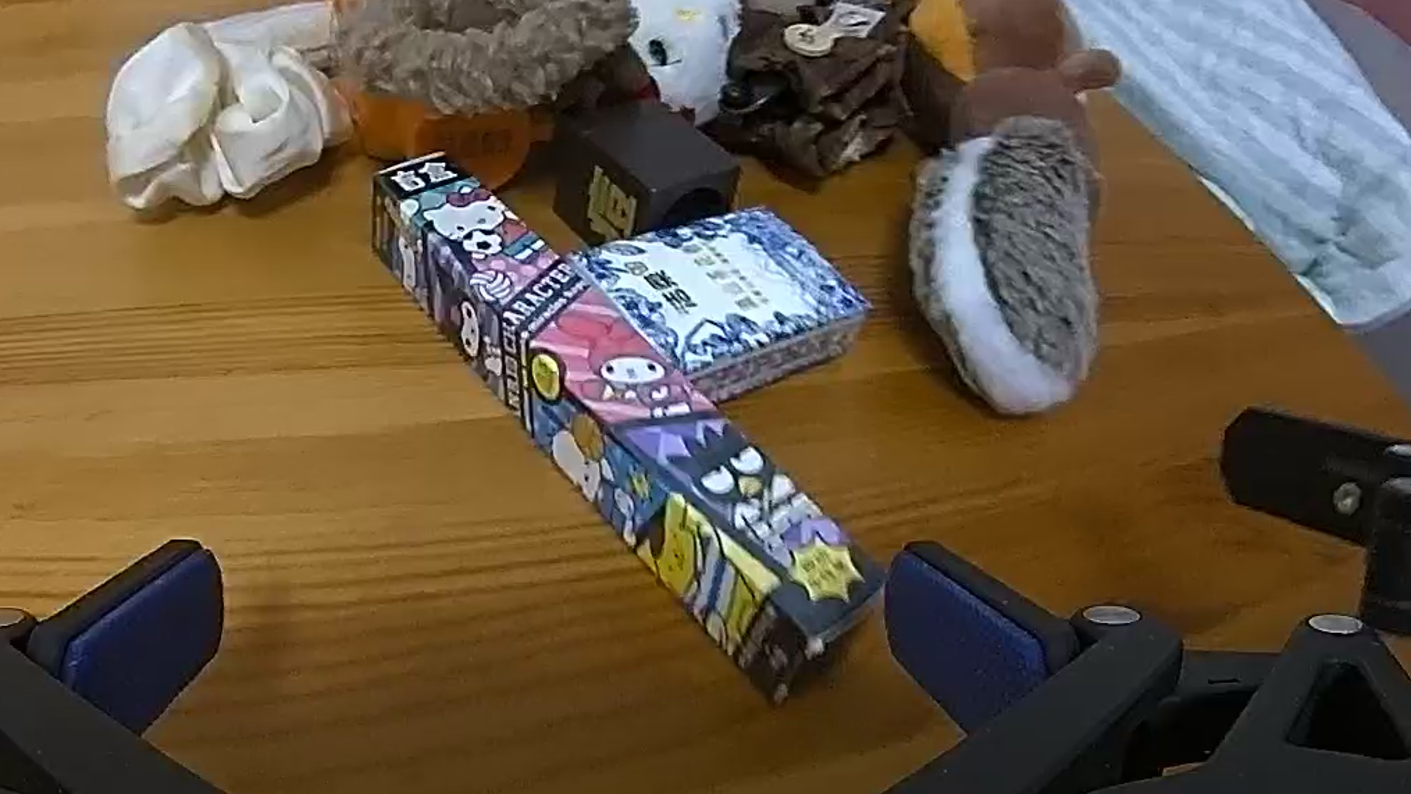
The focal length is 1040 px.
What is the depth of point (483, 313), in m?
0.24
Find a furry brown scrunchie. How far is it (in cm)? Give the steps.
Pixel: (476, 35)
Endpoints: (334, 43), (630, 30)
Apparent size = √((630 − 334)² + (43 − 30)²) = 296 px
Real size ≈ 7.6 cm
Depth = focal length × real size / apparent size = 1040 × 7.6 / 296 = 26.7 cm
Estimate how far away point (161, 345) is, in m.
0.24
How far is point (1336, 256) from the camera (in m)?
0.44
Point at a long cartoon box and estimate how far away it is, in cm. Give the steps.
Pixel: (629, 424)
Endpoints: (554, 465), (674, 356)
Apparent size = √((674 − 554)² + (465 − 356)²) = 162 px
Real size ≈ 3.5 cm
Depth = focal length × real size / apparent size = 1040 × 3.5 / 162 = 22.5 cm
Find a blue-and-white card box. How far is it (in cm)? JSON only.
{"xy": [719, 299], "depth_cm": 24.4}
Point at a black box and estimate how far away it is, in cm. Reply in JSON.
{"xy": [642, 188], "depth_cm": 26.3}
